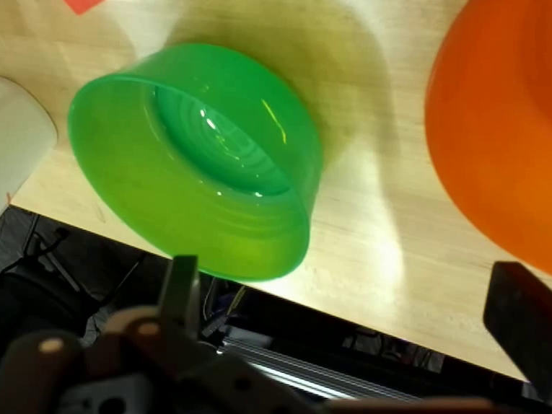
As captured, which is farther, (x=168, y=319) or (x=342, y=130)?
(x=342, y=130)

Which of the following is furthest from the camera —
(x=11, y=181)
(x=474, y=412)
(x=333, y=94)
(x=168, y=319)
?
(x=11, y=181)

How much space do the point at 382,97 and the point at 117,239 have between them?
25.7 centimetres

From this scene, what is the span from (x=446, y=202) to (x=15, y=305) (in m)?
2.674

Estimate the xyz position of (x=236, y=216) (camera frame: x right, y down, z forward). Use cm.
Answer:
(-2.2, 0.5, 28.3)

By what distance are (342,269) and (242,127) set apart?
141mm

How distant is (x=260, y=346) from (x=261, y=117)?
0.567 metres

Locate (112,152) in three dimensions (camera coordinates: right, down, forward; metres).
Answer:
(-0.080, -0.027, 0.256)

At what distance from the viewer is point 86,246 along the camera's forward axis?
3.006 metres

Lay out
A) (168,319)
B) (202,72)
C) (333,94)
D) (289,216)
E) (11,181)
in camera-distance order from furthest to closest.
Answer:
(11,181), (289,216), (333,94), (202,72), (168,319)

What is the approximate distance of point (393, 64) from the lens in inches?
7.88

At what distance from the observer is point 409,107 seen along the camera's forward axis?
0.690ft

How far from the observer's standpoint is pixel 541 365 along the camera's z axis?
5.31 inches

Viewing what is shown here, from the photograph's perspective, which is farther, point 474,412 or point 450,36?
point 450,36

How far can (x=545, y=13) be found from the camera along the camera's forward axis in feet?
0.543

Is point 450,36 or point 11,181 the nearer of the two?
point 450,36

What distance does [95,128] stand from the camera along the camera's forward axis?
23.7 centimetres

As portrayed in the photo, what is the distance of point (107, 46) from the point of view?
0.258 meters

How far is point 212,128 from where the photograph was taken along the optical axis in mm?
266

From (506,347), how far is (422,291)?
0.136 meters

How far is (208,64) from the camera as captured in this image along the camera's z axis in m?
0.204

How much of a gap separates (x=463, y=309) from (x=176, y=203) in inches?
6.40

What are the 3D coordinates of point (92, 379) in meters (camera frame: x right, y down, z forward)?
(-0.037, 0.035, 0.104)
